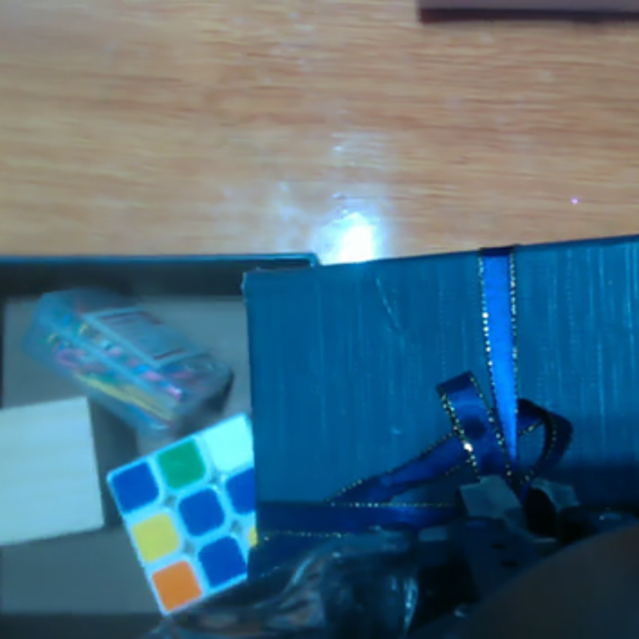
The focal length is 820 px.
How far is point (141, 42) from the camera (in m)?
0.370
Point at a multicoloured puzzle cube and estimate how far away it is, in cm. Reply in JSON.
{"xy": [186, 488], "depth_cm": 29.8}
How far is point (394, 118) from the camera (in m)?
0.366
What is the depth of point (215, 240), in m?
0.364
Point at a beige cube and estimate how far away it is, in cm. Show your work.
Location: (26, 443)
Opposite edges: (21, 406), (40, 538)
Apparent span = √((40 − 21)² + (538 − 406)²) = 133 px
Real span ≈ 4.9 cm
Depth = focal length × real span ÷ apparent span = 820 × 4.9 ÷ 133 = 30.2 cm
